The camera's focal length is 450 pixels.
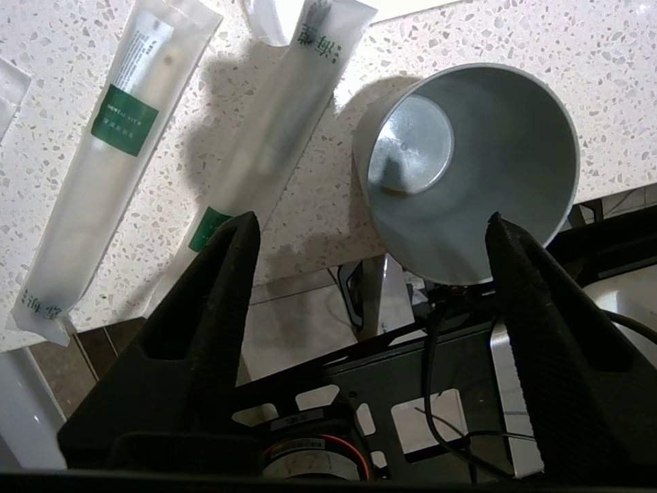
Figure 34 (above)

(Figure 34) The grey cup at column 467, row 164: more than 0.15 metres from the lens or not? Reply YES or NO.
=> YES.
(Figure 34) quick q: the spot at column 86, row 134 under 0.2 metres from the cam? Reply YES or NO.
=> NO.
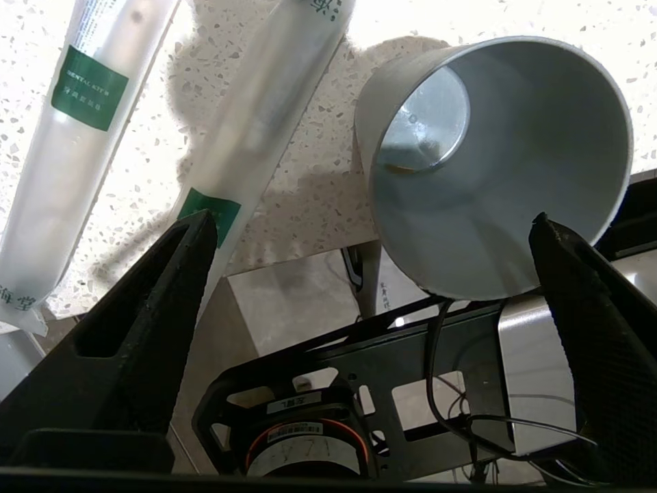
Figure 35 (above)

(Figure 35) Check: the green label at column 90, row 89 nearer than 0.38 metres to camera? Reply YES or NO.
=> YES.
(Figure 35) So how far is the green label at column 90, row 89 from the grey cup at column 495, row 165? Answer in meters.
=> 0.185 metres.
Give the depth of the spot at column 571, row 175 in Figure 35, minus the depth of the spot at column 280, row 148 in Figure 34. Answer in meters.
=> -0.091 metres.
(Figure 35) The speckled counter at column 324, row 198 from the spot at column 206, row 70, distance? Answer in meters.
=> 0.086 metres.
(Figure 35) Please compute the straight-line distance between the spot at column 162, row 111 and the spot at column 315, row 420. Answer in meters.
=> 0.223 metres.
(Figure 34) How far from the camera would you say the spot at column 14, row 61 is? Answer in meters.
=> 0.232 metres.
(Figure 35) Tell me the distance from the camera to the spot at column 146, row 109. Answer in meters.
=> 0.219 metres.
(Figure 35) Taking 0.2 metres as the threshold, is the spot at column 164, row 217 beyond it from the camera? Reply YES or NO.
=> YES.
